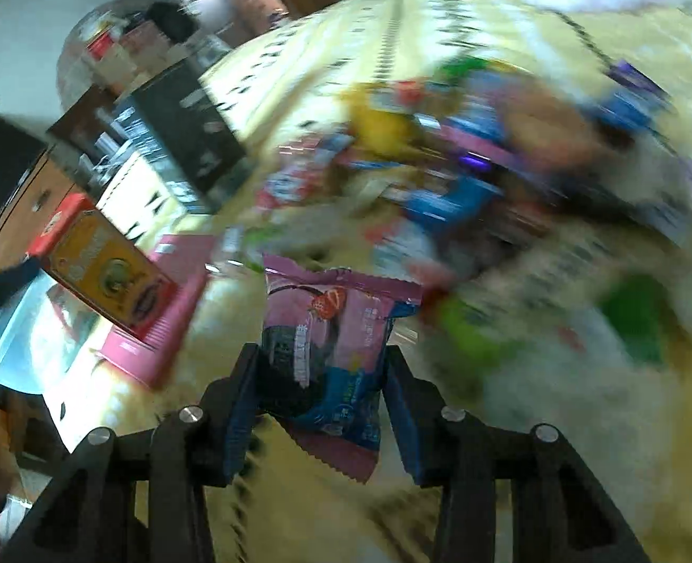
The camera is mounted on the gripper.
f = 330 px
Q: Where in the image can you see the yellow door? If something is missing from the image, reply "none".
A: none
Q: How far from the camera would you say point (454, 103) is?
A: 21.1cm
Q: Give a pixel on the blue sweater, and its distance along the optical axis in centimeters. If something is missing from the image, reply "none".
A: none
Q: From this vantage point, how far off is point (129, 134)?
A: 30.6cm
Q: Looking at this photo, what's the depth of the pink box? If something is missing from the image, reply "none".
A: 28.9cm
Q: Camera-to-orange box range? If something is missing from the image, reply "none".
A: 23.2cm
